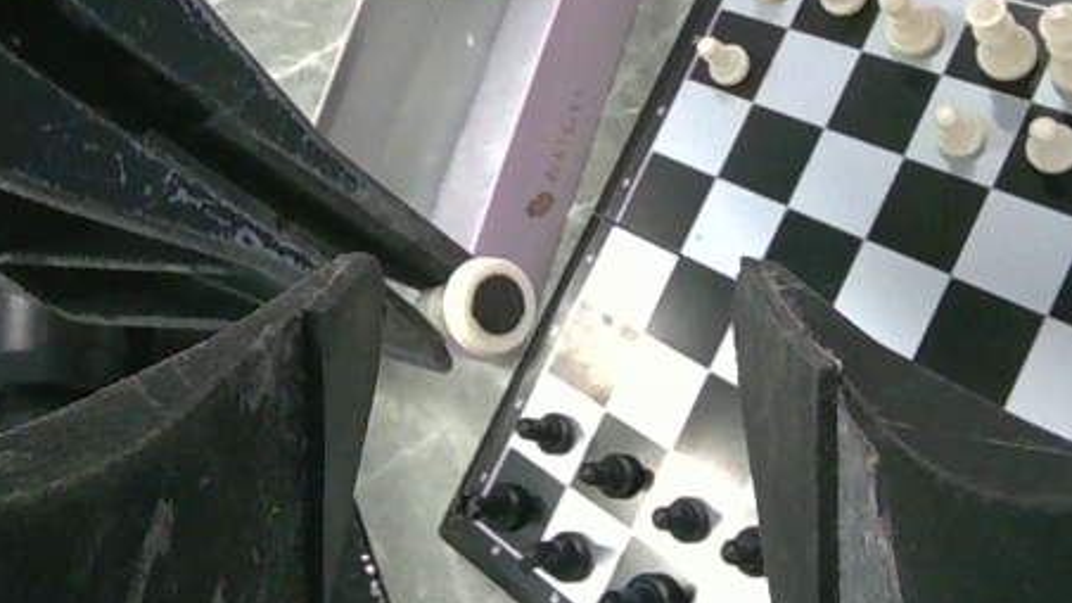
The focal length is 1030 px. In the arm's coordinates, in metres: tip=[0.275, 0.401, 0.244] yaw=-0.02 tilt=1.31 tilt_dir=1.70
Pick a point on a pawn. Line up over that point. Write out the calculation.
Pawn: pixel (729, 62)
Spot straight below the gripper: (932, 442)
Offset right in the image ≈ -0.056 m
Offset up in the image ≈ 0.143 m
Image right, in the arm's axes = (cos(yaw), sin(yaw)) = (cos(-0.02), sin(-0.02)) = (1.000, -0.020)
Image up, in the arm's axes = (-sin(yaw), cos(yaw)) = (0.020, 1.000)
Move = offset right * image right + offset up * image up = -0.056 * (1.000, -0.020) + 0.143 * (0.020, 1.000) = (-0.053, 0.144) m
Goal = tip + move = (0.275, 0.401) + (-0.053, 0.144) = (0.222, 0.545) m
Distance to move = sqrt((-0.053)^2 + 0.144^2) = 0.153 m
Lined up to begin with (within 0.02 m)? 0.153 >= 0.02, so no
